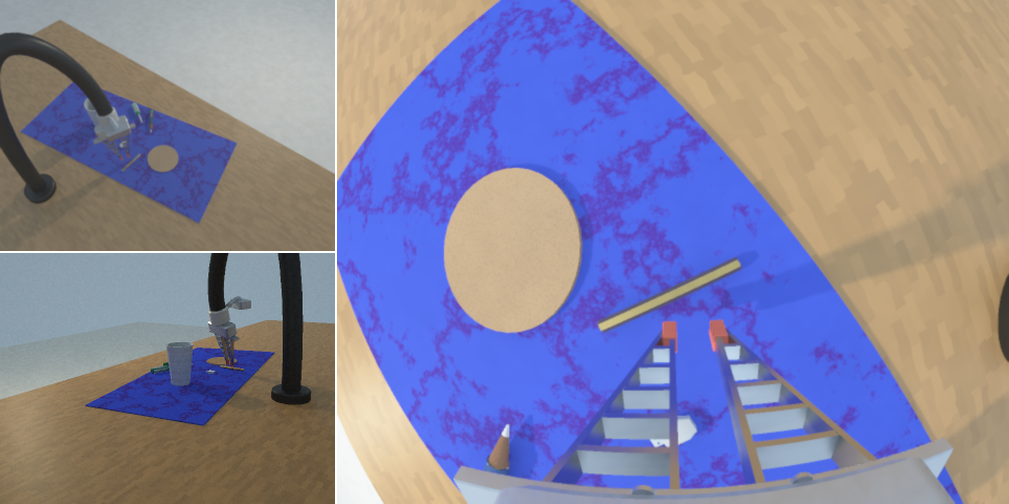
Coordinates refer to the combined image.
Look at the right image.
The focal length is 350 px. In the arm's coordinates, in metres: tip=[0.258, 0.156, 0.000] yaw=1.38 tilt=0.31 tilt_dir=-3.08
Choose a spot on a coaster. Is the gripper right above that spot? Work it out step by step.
Coaster: pixel (512, 250)
Going straight down, the gripper lands at: (693, 323)
Offset right in the image ≈ -0.106 m
Offset up in the image ≈ 0.043 m
Image right, in the arm's axes = (cos(yaw), sin(yaw)) = (cos(1.38), sin(1.38)) = (0.190, 0.982)
Image up, in the arm's axes = (-sin(yaw), cos(yaw)) = (-0.982, 0.190)
Move = offset right × image right + offset up × image up = -0.106 × (0.190, 0.982) + 0.043 × (-0.982, 0.190) = (-0.062, -0.096) m
Goal = tip + move = (0.258, 0.156) + (-0.062, -0.096) = (0.196, 0.060) m
Length of the move = √((-0.062)² + (-0.096)²) = 0.114 m
Lined up (within 0.02 m)? 0.114 ≥ 0.02, so no
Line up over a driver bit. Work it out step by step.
Driver bit: pixel (670, 295)
Going straight down, the gripper lands at: (693, 323)
Offset right in the image ≈ -0.012 m
Offset up in the image ≈ 0.016 m
Image right, in the arm's axes = (cos(yaw), sin(yaw)) = (cos(1.38), sin(1.38)) = (0.190, 0.982)
Image up, in the arm's axes = (-sin(yaw), cos(yaw)) = (-0.982, 0.190)
Move = offset right × image right + offset up × image up = -0.012 × (0.190, 0.982) + 0.016 × (-0.982, 0.190) = (-0.018, -0.009) m
Goal = tip + move = (0.258, 0.156) + (-0.018, -0.009) = (0.240, 0.147) m
Length of the move = √((-0.018)² + (-0.009)²) = 0.02012 m
Lined up before the move (within 0.02 m)? 0.02012 ≥ 0.02, so no
